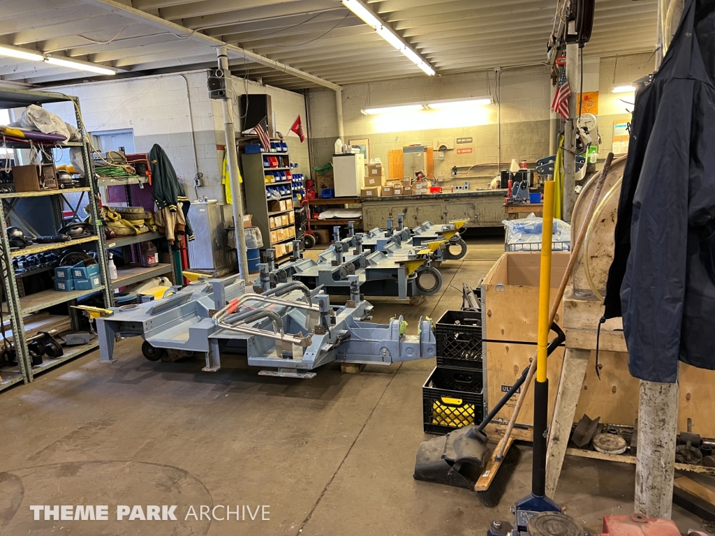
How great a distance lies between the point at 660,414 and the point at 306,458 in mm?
1920

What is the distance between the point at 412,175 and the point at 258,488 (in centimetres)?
984

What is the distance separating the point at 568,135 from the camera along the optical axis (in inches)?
238

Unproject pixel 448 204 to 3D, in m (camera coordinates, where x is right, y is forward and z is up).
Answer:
(1.90, 10.42, 1.32)

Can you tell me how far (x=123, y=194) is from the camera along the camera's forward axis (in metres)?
7.79

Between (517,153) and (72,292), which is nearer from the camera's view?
(72,292)

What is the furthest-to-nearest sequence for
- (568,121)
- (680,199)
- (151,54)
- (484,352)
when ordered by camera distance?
(151,54), (568,121), (484,352), (680,199)

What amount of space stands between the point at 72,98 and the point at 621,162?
519 centimetres

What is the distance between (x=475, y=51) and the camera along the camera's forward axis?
30.4 ft

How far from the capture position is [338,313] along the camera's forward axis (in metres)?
4.16

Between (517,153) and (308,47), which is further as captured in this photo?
(517,153)

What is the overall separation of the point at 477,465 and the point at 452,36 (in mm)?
7359

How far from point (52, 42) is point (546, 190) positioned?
765 centimetres

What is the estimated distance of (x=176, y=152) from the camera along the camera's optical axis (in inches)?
345

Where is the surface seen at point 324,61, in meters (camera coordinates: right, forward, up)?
(-0.62, 9.38, 3.89)

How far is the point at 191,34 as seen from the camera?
256 inches

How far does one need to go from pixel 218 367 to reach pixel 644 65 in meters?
10.6

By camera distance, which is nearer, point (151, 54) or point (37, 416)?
point (37, 416)

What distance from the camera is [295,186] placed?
1109 centimetres

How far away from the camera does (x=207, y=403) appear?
379cm

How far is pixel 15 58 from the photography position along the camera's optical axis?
751 centimetres

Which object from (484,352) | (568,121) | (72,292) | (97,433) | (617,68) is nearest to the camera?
(484,352)

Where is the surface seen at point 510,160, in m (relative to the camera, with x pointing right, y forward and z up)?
(3.48, 11.32, 2.45)
